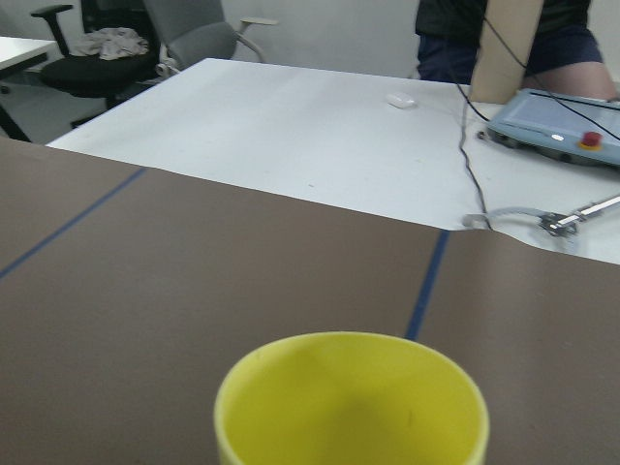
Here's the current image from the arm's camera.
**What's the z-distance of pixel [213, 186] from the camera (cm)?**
58.5 cm.

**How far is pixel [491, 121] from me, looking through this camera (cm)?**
74.3 cm.

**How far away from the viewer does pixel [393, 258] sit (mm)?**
456 mm.

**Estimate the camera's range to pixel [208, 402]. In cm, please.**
33.7 cm.

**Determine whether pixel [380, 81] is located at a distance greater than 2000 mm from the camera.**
No.

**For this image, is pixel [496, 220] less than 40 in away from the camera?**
Yes.

